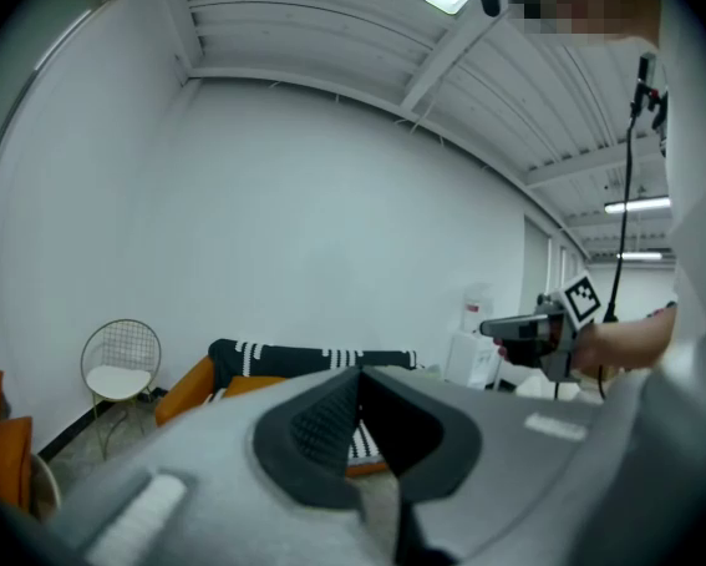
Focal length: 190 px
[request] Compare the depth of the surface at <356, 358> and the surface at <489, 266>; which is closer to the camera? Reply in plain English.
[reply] The surface at <356, 358>, I think.
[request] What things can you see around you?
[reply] I can see an orange sofa with a black-and-white throw, a wire-backed chair, a white water dispenser, a hand holding a device with a square marker, and ceiling lights.
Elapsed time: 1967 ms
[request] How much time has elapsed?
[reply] 1967 ms
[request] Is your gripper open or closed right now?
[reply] My gripper looks open, with a gap between its black fingers.
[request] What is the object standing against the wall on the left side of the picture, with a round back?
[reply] A gold wire chair with a white seat
